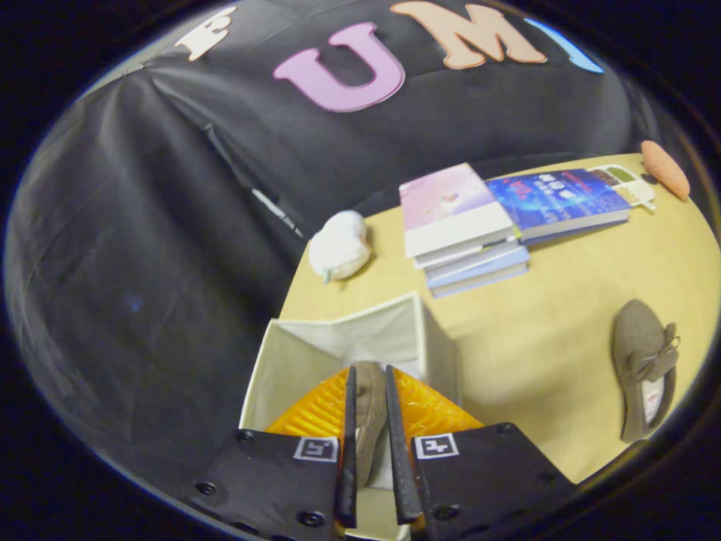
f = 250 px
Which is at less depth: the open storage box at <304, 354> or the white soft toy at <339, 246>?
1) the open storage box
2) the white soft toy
1
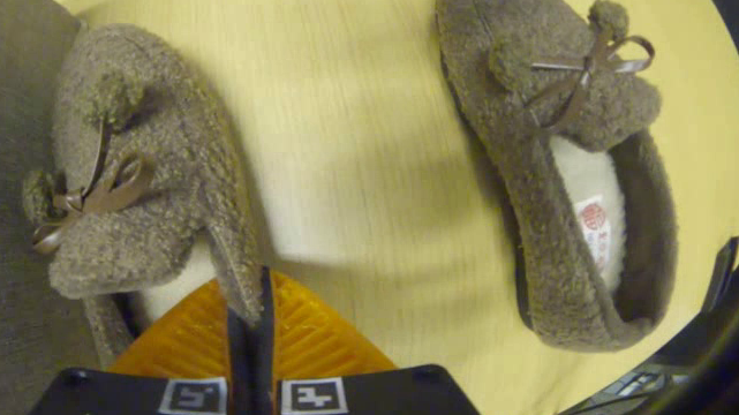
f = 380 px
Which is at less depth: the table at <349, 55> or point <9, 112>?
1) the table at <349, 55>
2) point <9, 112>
2
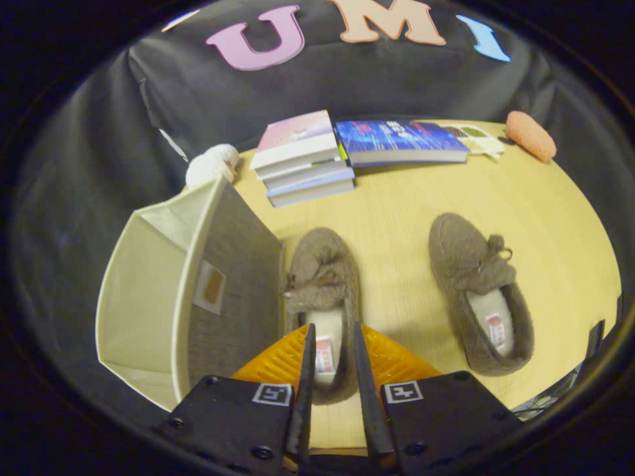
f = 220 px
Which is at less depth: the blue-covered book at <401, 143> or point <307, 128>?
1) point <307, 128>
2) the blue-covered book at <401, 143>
2
